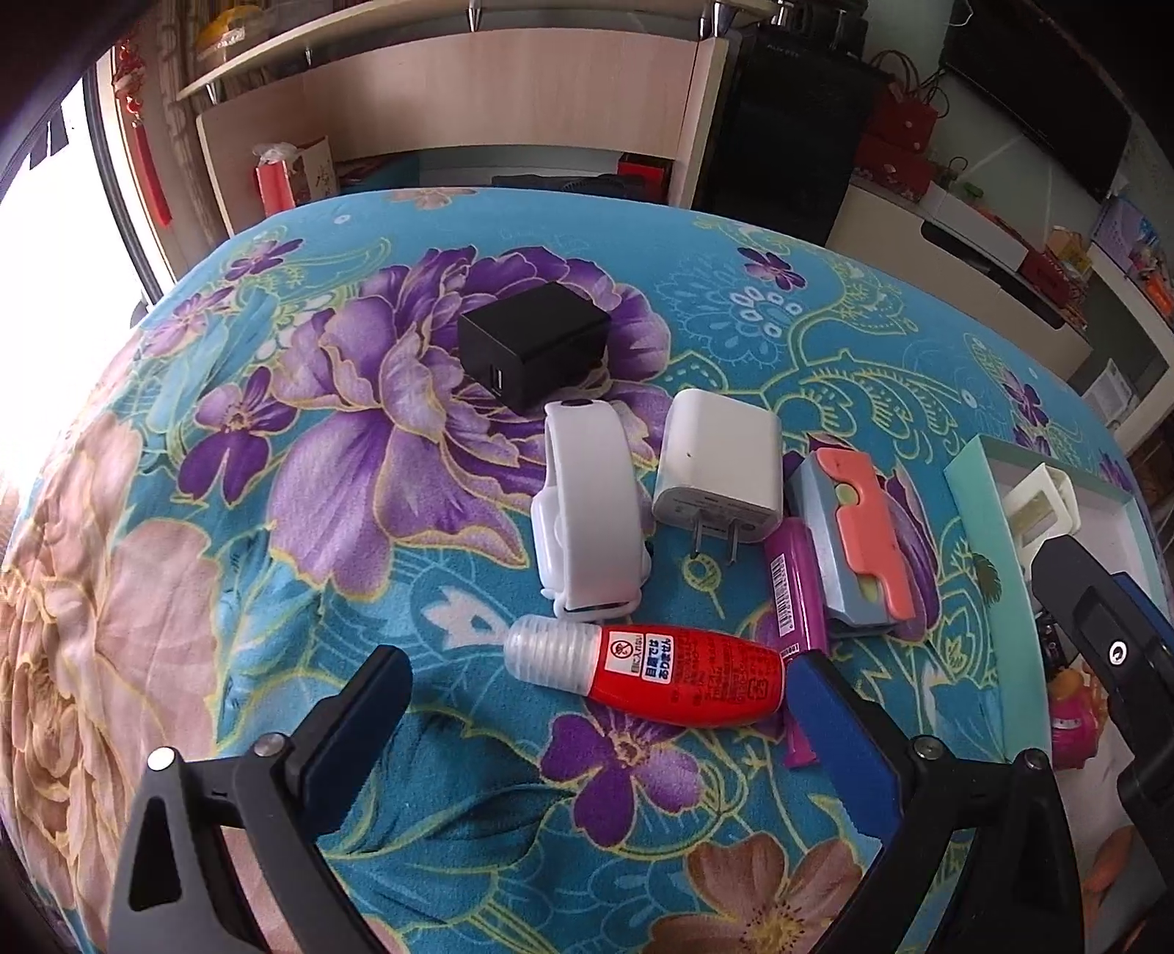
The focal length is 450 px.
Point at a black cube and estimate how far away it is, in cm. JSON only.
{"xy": [536, 343], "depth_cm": 15.3}
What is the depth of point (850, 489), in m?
0.146
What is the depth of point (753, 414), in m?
0.147
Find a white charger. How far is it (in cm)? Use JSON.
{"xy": [719, 472], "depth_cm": 13.4}
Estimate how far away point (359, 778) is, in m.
0.074
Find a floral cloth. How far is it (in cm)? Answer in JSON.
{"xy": [283, 485], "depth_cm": 14.1}
